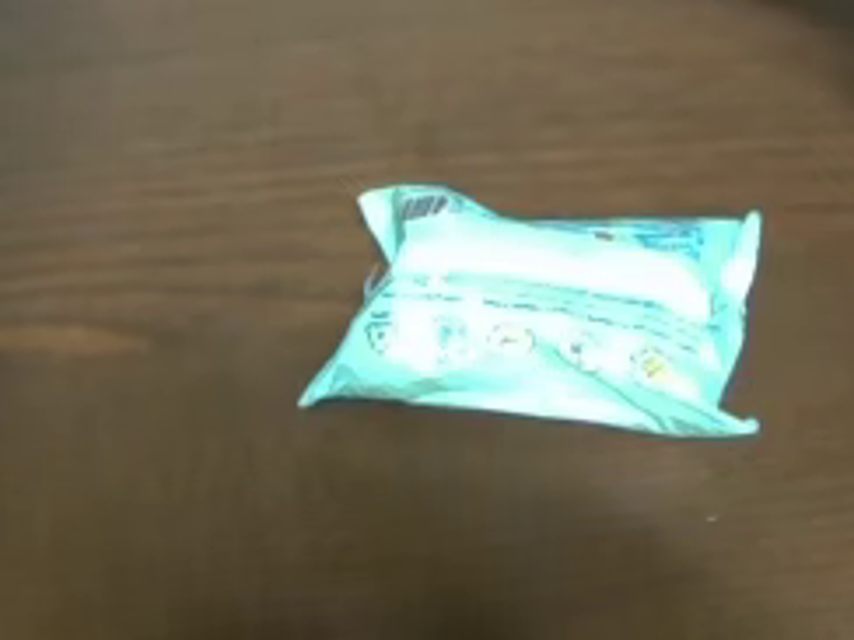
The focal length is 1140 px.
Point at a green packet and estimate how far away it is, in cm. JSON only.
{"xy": [554, 320], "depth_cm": 31.9}
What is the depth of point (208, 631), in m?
0.283
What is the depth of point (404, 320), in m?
0.320
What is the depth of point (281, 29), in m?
0.454
